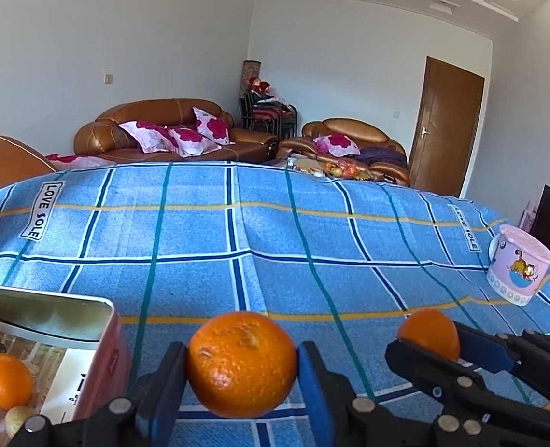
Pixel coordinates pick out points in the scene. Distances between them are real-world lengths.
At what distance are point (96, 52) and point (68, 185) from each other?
2491 millimetres

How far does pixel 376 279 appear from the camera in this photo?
0.294 meters

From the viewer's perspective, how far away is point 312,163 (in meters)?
2.248

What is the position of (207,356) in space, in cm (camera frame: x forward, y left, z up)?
(9.8, 2.4, -4.8)

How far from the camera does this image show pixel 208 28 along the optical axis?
3110 millimetres

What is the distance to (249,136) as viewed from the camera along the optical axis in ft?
11.033

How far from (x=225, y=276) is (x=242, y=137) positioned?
323.4 centimetres

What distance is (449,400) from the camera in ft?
0.282

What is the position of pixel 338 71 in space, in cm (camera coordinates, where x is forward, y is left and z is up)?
(376.6, -93.7, 219.7)

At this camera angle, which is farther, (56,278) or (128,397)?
(56,278)

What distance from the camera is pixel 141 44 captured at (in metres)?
2.317

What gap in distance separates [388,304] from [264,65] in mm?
4569

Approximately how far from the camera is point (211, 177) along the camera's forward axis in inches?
14.34

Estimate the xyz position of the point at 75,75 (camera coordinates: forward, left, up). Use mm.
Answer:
(1794, 1547, 1310)

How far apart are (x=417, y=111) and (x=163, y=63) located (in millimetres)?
3250

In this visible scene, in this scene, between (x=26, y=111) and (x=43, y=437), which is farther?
(x=26, y=111)

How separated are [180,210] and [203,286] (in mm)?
115

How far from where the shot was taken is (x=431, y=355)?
0.362ft

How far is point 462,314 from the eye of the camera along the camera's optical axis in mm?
256

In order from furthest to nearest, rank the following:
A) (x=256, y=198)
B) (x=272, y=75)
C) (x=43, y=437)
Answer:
(x=272, y=75)
(x=256, y=198)
(x=43, y=437)

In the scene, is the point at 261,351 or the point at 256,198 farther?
the point at 256,198

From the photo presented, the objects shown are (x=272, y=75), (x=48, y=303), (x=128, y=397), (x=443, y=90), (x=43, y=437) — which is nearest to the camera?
(x=43, y=437)

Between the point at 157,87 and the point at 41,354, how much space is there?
3.165 meters
